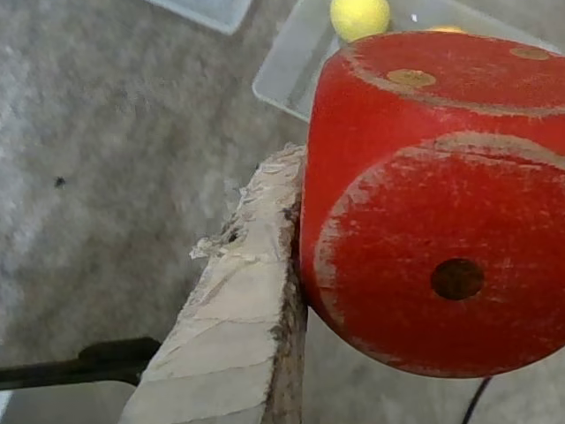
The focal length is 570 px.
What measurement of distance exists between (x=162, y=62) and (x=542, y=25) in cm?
44.3

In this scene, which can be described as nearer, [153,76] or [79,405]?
[79,405]

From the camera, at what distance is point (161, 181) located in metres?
0.693

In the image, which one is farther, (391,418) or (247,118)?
(247,118)

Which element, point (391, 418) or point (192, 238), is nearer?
point (391, 418)

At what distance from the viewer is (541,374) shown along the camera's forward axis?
555mm

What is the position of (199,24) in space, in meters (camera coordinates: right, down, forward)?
(-0.095, -0.223, 0.697)

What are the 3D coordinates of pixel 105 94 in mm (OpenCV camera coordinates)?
(-206, -140, 722)

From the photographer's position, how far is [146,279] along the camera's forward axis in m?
0.688

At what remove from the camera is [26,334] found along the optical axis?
72.4 centimetres

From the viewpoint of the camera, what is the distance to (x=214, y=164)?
676mm

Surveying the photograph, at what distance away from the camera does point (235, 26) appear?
2.221 feet

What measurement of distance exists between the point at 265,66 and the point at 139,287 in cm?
29.1

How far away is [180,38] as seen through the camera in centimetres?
70.2

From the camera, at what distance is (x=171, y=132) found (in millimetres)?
694

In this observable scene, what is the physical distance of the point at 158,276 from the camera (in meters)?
0.684

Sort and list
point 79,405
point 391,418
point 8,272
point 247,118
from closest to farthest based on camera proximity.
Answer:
point 79,405 → point 391,418 → point 247,118 → point 8,272

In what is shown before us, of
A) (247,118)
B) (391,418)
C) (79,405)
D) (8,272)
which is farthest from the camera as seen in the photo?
(8,272)

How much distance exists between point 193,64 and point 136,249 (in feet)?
0.737

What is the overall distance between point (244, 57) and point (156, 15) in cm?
12.4

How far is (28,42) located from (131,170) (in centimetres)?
21.5

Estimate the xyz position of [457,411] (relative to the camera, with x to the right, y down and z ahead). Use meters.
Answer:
(0.183, 0.211, 0.577)

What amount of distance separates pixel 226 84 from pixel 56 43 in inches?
8.84
